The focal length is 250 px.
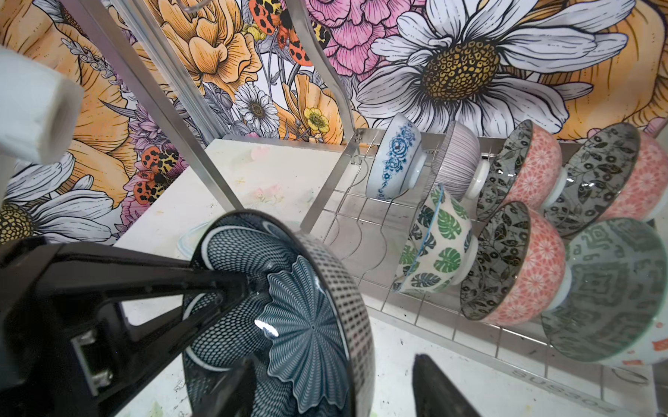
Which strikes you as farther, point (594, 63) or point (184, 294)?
point (594, 63)

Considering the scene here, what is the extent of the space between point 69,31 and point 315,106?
18.33 inches

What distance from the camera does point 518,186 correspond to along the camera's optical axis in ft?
0.85

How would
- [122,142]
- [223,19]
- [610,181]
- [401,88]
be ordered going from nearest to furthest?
[610,181], [401,88], [223,19], [122,142]

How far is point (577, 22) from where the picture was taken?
0.30m

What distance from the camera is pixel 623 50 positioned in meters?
0.30

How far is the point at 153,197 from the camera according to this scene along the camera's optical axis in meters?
0.65

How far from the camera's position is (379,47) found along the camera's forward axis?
41.0 cm

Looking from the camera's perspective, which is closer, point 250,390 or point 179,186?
point 250,390

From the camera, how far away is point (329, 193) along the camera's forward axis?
412mm

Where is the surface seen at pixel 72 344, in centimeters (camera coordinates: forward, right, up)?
(8.8, -9.6, -4.6)

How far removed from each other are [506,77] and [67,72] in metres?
0.76

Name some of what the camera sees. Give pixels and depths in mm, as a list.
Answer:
- dark blue bowl [304,318]: 138 mm

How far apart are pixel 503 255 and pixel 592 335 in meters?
0.10

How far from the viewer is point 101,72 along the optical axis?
53.3 centimetres

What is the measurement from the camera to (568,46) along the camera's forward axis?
31.5 centimetres

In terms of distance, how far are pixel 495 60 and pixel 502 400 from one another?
0.39 metres

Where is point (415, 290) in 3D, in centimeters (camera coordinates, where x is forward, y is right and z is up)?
(24.6, 8.2, -7.8)
